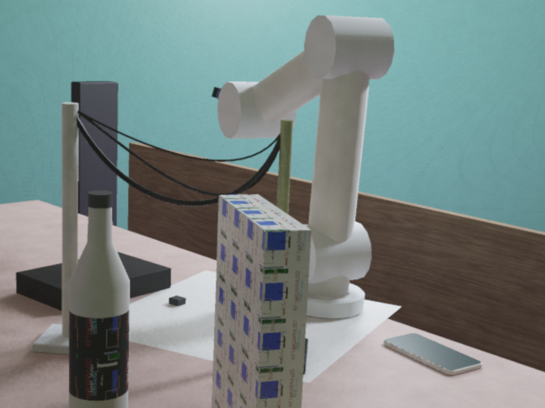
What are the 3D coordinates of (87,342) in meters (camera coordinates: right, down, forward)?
(-0.231, 0.172, 1.123)

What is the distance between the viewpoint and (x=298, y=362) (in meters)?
1.027

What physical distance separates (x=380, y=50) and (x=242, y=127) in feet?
1.016

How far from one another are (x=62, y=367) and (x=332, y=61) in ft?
2.146

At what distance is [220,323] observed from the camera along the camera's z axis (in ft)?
3.858

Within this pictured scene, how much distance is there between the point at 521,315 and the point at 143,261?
2.483ft

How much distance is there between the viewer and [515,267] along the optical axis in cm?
178.7

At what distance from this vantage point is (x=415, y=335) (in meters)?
1.528

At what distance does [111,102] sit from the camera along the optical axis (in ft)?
9.436

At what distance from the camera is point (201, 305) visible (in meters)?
1.659

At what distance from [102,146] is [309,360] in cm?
164.3

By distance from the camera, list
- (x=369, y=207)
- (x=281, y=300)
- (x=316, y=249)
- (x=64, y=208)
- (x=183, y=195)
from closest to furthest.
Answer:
(x=281, y=300) → (x=64, y=208) → (x=316, y=249) → (x=369, y=207) → (x=183, y=195)

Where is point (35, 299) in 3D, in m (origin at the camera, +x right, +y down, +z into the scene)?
(-0.432, 0.174, 1.642)

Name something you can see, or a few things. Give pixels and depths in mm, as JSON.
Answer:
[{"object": "box", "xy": [259, 305], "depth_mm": 1005}, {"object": "phone", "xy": [433, 354], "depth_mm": 1445}, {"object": "bottle", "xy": [99, 316], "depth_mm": 1116}]

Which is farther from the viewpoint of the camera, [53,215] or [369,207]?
[53,215]

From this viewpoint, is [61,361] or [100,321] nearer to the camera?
[100,321]

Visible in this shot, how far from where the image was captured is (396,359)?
1439mm

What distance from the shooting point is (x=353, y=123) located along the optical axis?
1560 mm
